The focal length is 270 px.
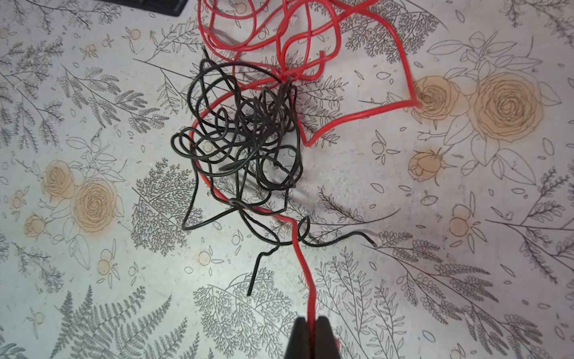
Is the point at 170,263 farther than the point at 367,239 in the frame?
Yes

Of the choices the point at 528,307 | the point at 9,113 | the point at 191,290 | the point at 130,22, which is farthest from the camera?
the point at 9,113

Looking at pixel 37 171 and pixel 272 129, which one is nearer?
pixel 272 129

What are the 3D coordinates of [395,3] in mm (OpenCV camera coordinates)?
(72, -108, 170)

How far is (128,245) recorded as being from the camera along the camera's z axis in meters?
0.21

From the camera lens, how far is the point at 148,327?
0.20 meters

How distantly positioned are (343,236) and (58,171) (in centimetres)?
22.9

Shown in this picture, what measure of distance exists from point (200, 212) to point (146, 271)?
5.7 cm

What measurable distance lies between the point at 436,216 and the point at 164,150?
19.1 centimetres

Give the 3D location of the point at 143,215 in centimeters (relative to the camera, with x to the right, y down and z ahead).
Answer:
(-10.3, 2.5, 20.7)

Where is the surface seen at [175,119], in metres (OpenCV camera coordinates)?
(-0.080, -0.041, 0.207)

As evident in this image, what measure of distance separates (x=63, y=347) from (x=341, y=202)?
0.23m

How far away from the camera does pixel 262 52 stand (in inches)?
7.59

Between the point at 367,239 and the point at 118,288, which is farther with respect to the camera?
the point at 118,288

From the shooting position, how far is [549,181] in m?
0.14

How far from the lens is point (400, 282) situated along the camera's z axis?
0.509ft

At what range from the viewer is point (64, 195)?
229 millimetres

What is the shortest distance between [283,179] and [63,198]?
178mm

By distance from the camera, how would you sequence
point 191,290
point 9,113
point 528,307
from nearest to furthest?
point 528,307
point 191,290
point 9,113

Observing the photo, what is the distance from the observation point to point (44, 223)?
231mm

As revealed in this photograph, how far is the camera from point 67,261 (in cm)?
22.2

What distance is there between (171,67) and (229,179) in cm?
9.4

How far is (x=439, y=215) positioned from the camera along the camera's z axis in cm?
15.2
